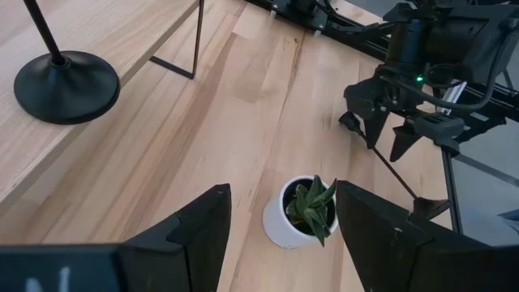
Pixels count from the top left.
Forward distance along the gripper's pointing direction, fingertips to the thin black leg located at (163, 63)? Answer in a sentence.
To be level with the thin black leg located at (163, 63), the gripper must still advance 13.8 in.
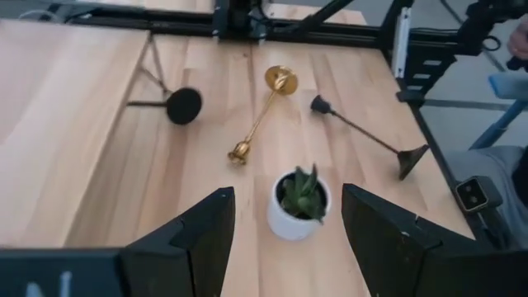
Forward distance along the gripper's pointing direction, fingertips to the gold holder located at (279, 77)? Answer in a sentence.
To be level with the gold holder located at (279, 77), the gripper must still advance 16.5 in.
